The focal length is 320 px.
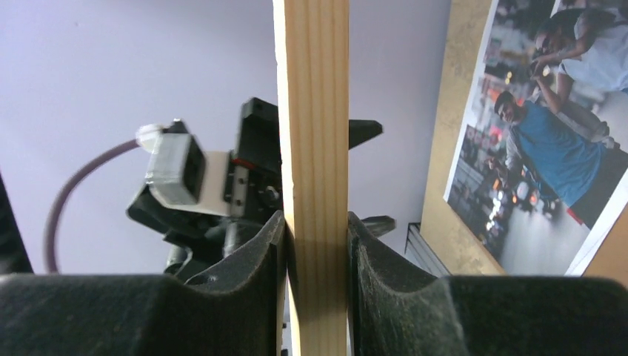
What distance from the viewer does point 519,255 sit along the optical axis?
454 mm

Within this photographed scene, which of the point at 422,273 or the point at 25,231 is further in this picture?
the point at 25,231

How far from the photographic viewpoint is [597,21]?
0.33m

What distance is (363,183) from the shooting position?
0.77 m

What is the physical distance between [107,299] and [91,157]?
0.80 m

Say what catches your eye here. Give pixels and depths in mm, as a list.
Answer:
- rail (315, 110): 105 mm

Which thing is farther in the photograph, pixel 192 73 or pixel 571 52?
pixel 192 73

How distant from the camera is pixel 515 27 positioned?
437 mm

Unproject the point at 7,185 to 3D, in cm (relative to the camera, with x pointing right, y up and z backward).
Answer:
(-66.6, -0.3, -67.7)

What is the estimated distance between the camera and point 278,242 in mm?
104

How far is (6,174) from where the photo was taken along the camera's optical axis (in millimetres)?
670

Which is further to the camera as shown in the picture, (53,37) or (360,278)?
(53,37)

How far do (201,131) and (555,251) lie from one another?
64.5 cm

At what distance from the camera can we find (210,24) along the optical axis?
1.996 ft

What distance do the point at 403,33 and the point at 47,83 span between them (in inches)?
27.88

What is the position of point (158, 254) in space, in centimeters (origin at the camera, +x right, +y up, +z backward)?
(-39.4, -17.4, -78.1)

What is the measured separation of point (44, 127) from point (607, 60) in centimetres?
90.7

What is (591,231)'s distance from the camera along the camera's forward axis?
34.5cm
